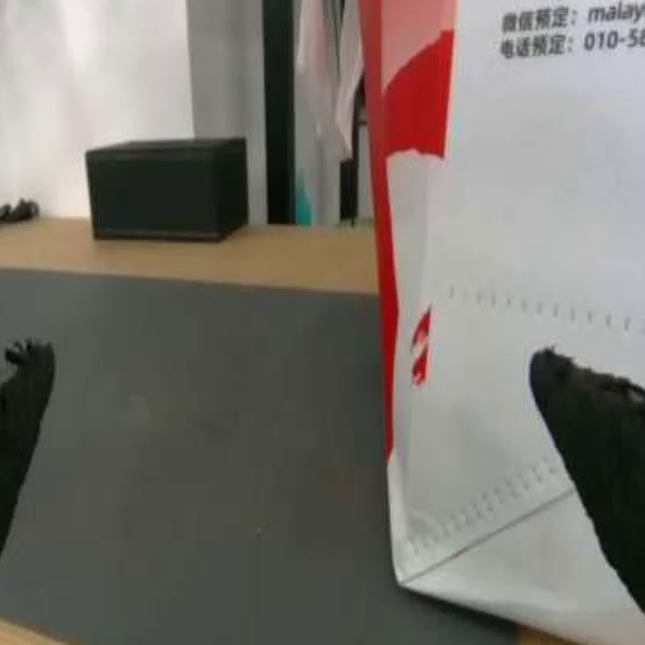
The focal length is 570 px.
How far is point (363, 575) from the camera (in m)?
0.255
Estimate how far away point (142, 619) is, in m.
0.243
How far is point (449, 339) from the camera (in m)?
0.218
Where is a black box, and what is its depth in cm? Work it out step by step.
Location: (181, 190)
Edges: (88, 194), (246, 188)
Size in the image = sqrt((246 - 88)**2 + (194 - 188)**2) = 158 px
Real size ~ 22.5 cm
Distance from the camera = focal length * real size / size in the image = 570 * 22.5 / 158 = 81.2 cm
